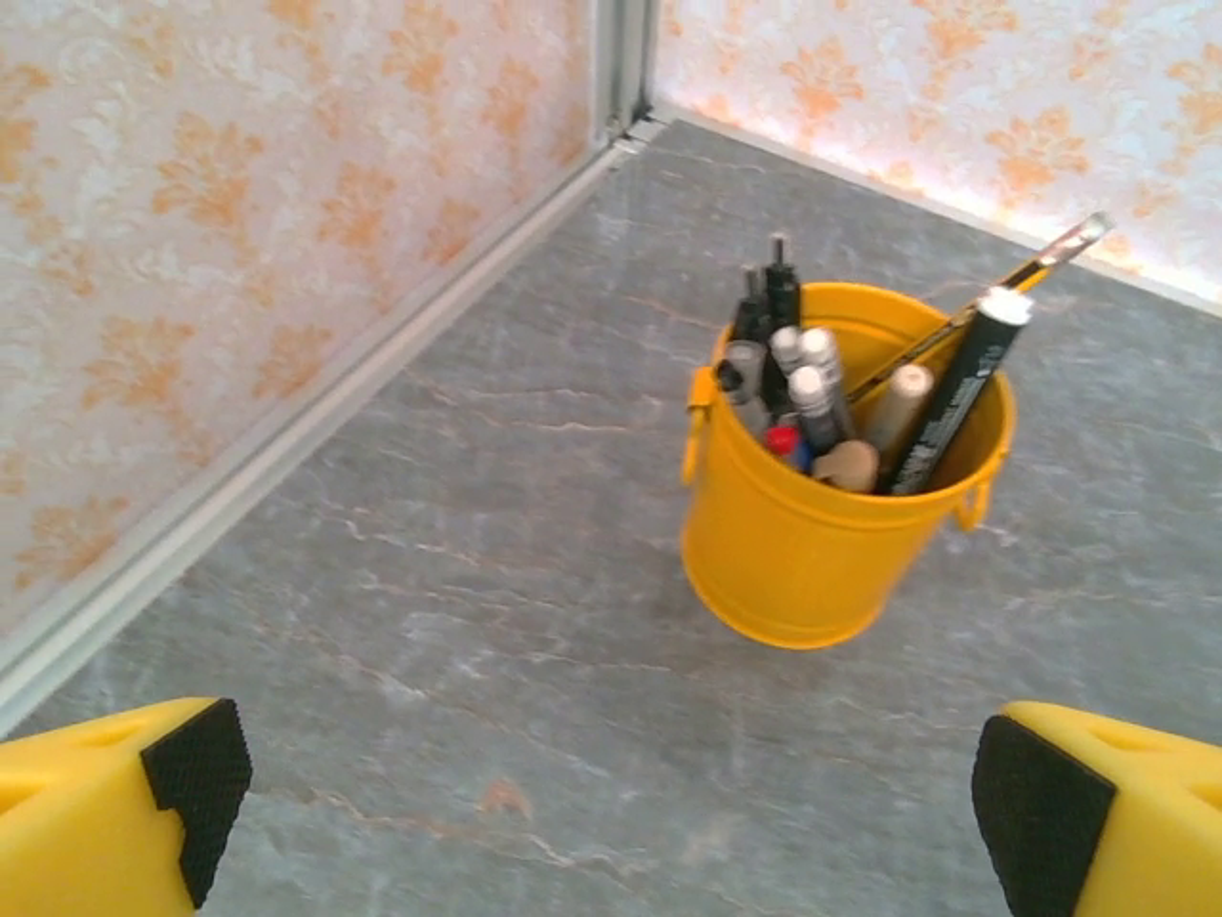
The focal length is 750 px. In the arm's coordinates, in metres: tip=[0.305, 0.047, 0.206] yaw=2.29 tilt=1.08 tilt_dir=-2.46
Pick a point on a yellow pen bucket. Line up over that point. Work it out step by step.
Yellow pen bucket: at (831, 545)
Where the gripper would land: (580, 905)
Gap right in the image ≈ 0.077 m
Gap up in the image ≈ 0.093 m
Image right, in the arm's axes = (cos(yaw), sin(yaw)) = (cos(2.29), sin(2.29)) = (-0.659, 0.752)
Image up, in the arm's axes = (-sin(yaw), cos(yaw)) = (-0.752, -0.659)
Move = gap right × image right + gap up × image up = 0.077 × (-0.659, 0.752) + 0.093 × (-0.752, -0.659) = (-0.121, -0.003) m
New position = tip + move = (0.305, 0.047) + (-0.121, -0.003) = (0.184, 0.044) m
Distance to move = √((-0.121)² + (-0.003)²) = 0.121 m
Lined up to begin with (within 0.02 m)? 0.121 ≥ 0.02, so no
